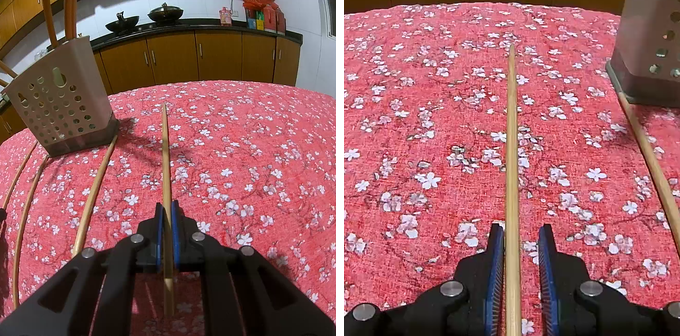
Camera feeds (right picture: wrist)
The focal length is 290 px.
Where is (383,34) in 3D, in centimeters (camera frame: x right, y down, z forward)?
(-13.5, -13.9, 25.6)

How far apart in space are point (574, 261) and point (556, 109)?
12.2cm

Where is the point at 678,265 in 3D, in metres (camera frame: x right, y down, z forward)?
(0.084, 0.050, 0.122)

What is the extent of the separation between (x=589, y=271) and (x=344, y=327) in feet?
0.34

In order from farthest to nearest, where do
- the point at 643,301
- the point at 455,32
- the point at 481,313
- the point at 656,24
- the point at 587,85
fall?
1. the point at 455,32
2. the point at 587,85
3. the point at 656,24
4. the point at 643,301
5. the point at 481,313

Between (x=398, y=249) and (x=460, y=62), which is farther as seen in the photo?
(x=460, y=62)

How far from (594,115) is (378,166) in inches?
5.58

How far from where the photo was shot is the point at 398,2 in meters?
1.13

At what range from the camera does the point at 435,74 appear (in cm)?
21.1

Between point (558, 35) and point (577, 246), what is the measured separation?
0.697 feet

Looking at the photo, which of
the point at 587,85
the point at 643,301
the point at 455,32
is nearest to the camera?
the point at 643,301

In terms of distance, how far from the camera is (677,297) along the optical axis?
11.2 centimetres

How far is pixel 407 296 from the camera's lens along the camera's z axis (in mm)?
111

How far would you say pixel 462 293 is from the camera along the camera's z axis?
7.2 cm

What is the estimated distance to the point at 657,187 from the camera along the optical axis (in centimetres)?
15.0

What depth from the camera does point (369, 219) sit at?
13.3 cm

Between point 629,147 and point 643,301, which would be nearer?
point 643,301

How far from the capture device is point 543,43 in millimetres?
246

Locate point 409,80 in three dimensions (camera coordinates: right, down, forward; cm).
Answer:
(-8.0, -6.8, 20.6)

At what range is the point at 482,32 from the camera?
258 millimetres

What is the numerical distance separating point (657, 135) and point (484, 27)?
0.638 ft

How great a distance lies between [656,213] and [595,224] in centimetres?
3.7

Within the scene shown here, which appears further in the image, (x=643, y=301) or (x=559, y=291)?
(x=643, y=301)
